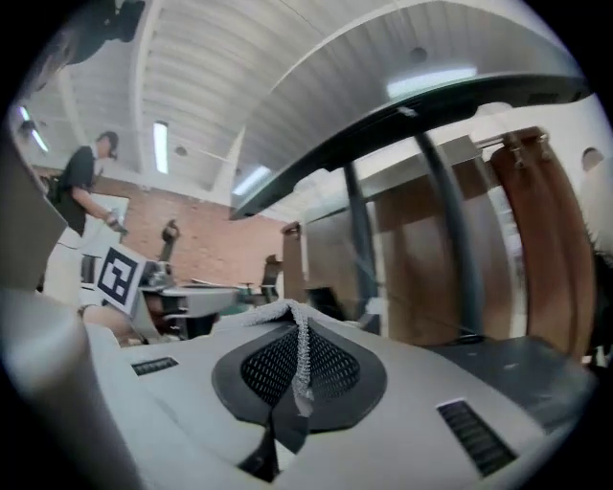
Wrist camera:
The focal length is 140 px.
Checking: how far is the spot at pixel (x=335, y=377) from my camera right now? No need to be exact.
7 centimetres
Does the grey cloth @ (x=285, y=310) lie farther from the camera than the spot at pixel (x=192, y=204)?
No
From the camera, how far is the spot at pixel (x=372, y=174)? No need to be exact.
47 centimetres
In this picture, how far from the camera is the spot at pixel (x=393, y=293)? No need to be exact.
39 centimetres
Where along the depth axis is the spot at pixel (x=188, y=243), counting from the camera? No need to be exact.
277 centimetres
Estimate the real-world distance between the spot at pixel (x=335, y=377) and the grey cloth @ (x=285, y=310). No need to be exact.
5 centimetres
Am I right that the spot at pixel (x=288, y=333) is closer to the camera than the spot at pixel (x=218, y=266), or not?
Yes
